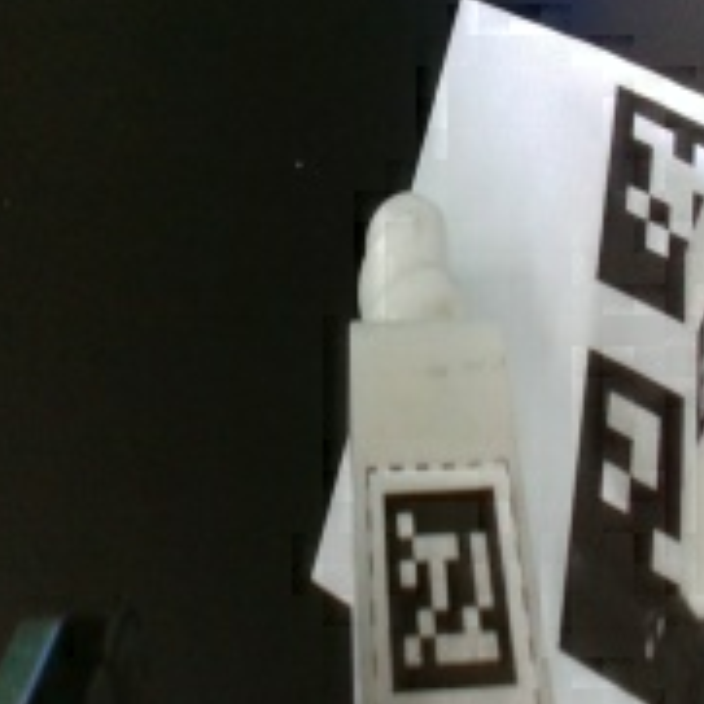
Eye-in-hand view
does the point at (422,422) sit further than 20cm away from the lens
no
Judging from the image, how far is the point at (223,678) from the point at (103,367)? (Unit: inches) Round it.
2in
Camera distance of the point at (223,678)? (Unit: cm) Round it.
Depth: 13cm.
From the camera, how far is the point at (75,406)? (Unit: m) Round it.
Approximately 0.15m.
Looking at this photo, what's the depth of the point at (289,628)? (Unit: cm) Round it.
The camera is 13cm from the point at (289,628).
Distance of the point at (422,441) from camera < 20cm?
yes
